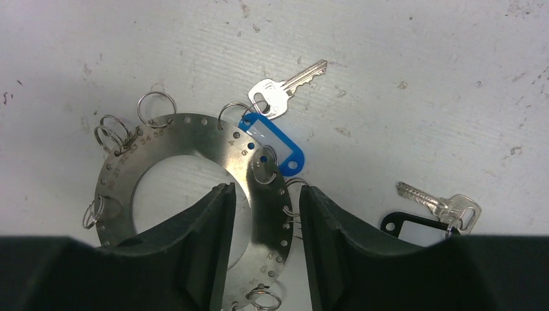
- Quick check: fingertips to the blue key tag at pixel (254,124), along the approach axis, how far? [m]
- Estimated 0.047 m.
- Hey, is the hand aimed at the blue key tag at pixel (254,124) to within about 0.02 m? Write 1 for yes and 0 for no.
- 1
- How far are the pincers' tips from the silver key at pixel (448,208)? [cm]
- roughly 11.6 cm
